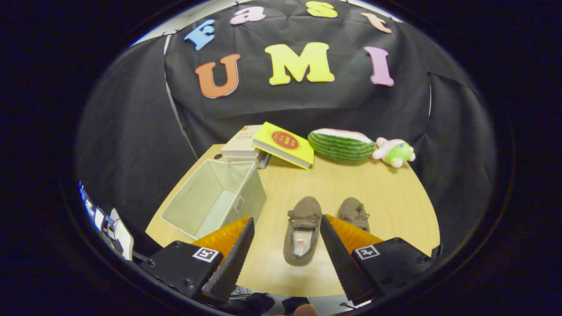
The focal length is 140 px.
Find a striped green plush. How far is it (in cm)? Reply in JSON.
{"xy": [342, 148], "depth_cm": 51.8}
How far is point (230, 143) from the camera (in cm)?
61.4
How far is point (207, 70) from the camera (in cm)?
59.6
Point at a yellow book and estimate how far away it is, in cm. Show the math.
Pixel: (275, 141)
Endpoints: (256, 132), (313, 157)
Size in pixels = √((313 − 256)² + (157 − 132)²) = 62 px
Real size ≈ 26.5 cm
Depth = focal length × real size / size in pixels = 140 × 26.5 / 62 = 59.8 cm
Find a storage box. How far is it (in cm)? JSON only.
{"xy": [219, 196], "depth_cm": 46.9}
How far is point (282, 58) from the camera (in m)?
0.55
